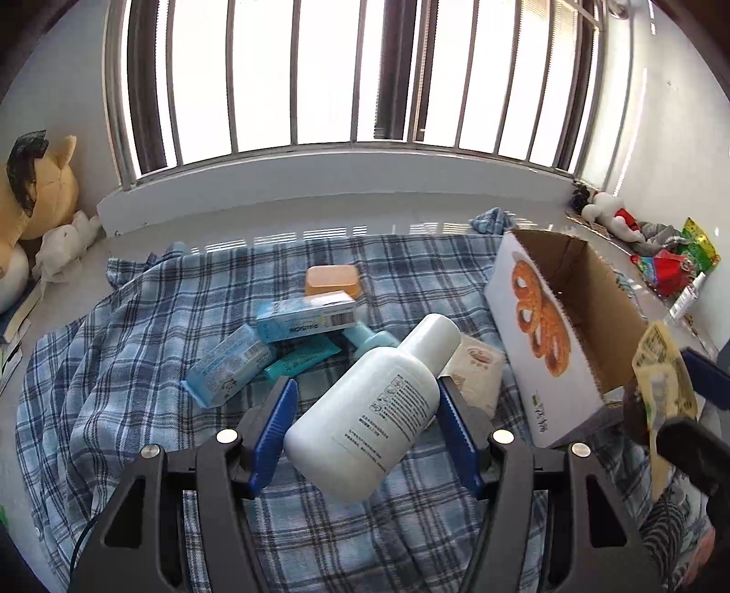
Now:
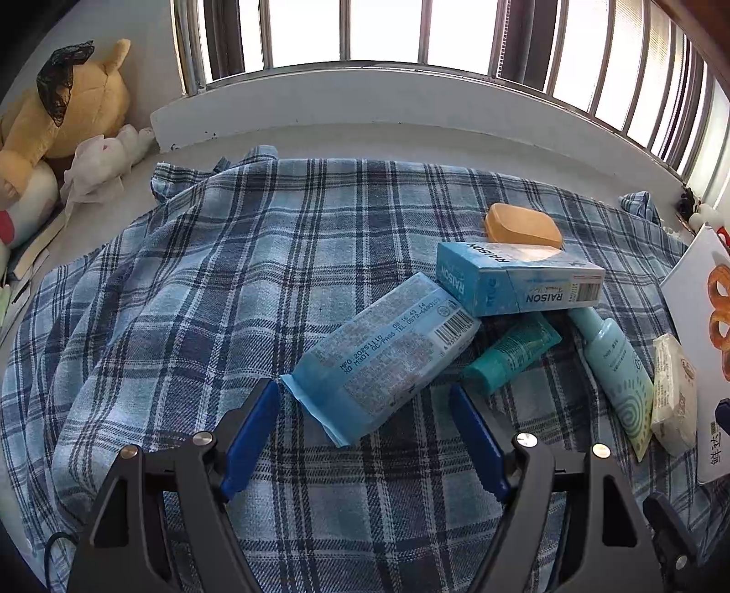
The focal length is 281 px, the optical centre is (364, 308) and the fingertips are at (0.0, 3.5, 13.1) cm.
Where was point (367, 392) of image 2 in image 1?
[211, 383]
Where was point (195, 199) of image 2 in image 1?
[136, 289]
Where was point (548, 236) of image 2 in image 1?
[344, 283]
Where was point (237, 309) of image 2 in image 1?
[163, 353]
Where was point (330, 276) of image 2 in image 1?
[208, 331]
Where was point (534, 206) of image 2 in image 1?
[356, 257]
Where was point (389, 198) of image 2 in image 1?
[248, 276]
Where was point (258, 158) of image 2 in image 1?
[172, 254]
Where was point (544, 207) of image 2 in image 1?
[366, 255]
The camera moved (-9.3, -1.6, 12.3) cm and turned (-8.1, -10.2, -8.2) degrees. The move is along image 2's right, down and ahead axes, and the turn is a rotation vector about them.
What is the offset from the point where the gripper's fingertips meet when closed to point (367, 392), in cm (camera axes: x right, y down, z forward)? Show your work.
Same point in image 1: (211, 383)
Lens distortion: too large to triangulate
Depth ~ 9.7 cm
Right of the camera = (x - centre x) * depth / focal length = (367 - 364) * 9.7 / 281 = 0.1 cm
Down from the camera = (y - centre y) * depth / focal length = (392 - 308) * 9.7 / 281 = 2.9 cm
Offset = (right, down, depth) - fingertips = (0.1, 2.9, 9.7) - (0.0, 3.5, 13.1) = (0.1, -0.6, -3.4) cm
Between the fingers? maybe
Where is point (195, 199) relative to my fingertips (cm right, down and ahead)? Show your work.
Same point in image 1: (136, 289)
Lens distortion: too large to triangulate
Depth ~ 18.0 cm
Right of the camera ~ -13.3 cm
Down from the camera ~ -8.6 cm
Offset = (right, down, depth) - fingertips = (-13.3, -8.6, 18.0) - (0.0, 3.5, 13.1) = (-13.3, -12.1, 4.9) cm
Between the fingers? no
